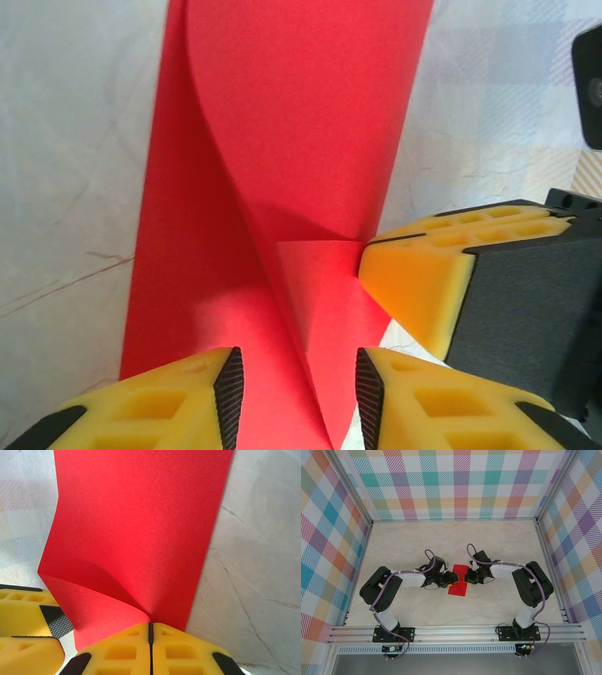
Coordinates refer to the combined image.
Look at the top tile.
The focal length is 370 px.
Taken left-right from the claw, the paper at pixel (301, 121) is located 1 mm to the right.
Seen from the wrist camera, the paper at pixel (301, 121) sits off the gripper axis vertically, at 53 mm up.
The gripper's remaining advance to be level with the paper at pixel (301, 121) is 37 mm.
